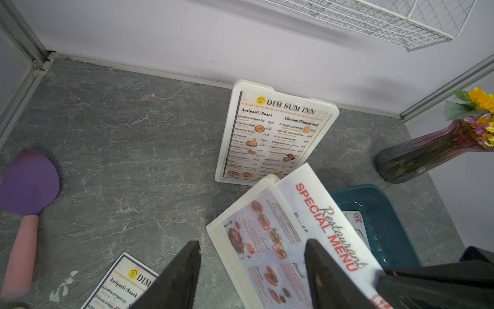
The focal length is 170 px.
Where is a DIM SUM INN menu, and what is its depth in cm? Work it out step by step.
Position in the image: (276, 125)
Edges: (224, 129), (314, 148)
Apparent size = sqrt((314 - 224)^2 + (148 - 129)^2) = 92 px
Physical size: about 16.7 cm
Depth = focal length * physical size / apparent size = 170 * 16.7 / 92 = 30.9 cm
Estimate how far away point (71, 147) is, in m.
0.33
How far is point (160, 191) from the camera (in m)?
0.35
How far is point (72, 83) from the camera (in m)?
0.39
